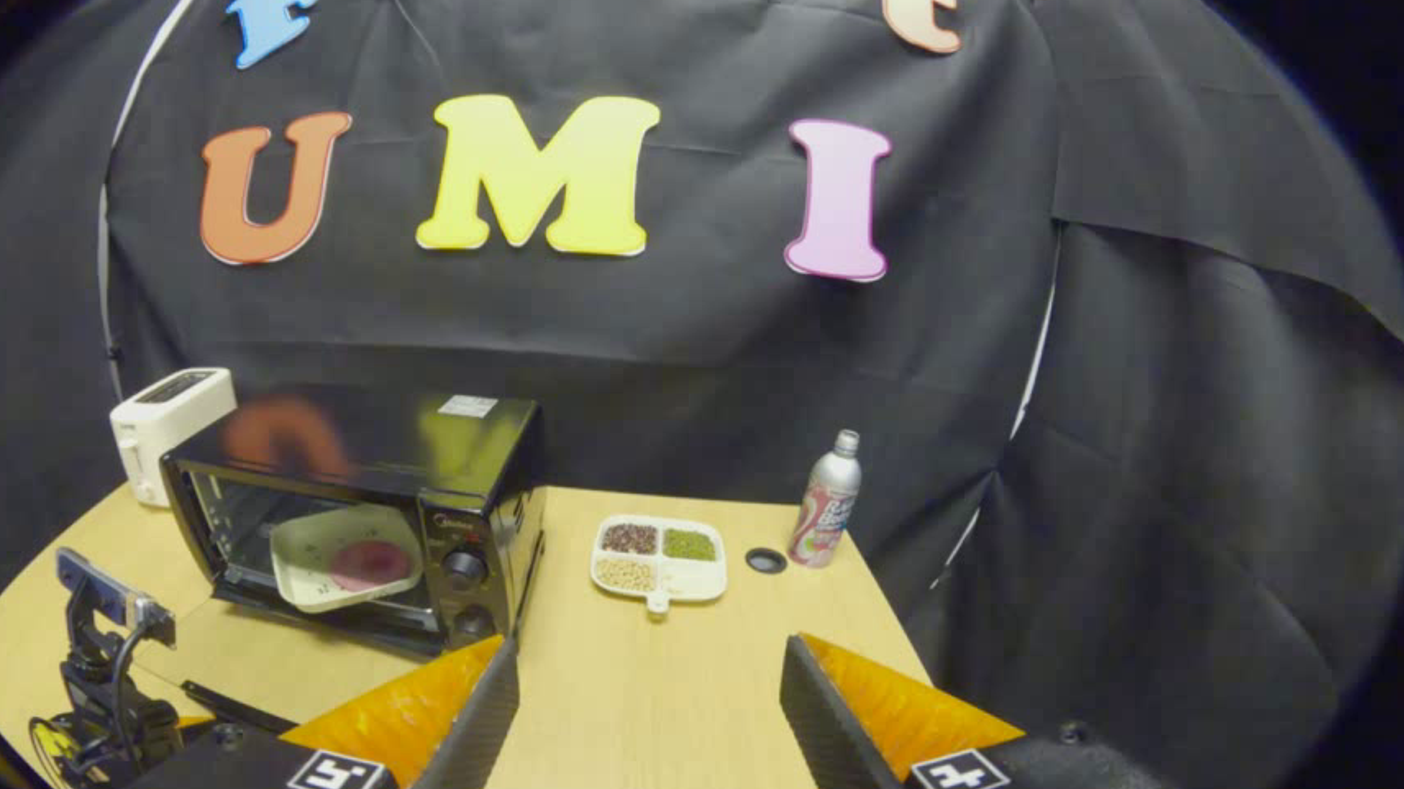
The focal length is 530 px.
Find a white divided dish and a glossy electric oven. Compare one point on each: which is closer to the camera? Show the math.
White divided dish: at (661, 578), depth ≈ 57.3 cm
Glossy electric oven: at (355, 492), depth ≈ 35.2 cm
Depths: 35.2 < 57.3
Closer: glossy electric oven
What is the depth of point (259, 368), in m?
0.738
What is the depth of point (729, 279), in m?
0.716
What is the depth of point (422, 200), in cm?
64.0
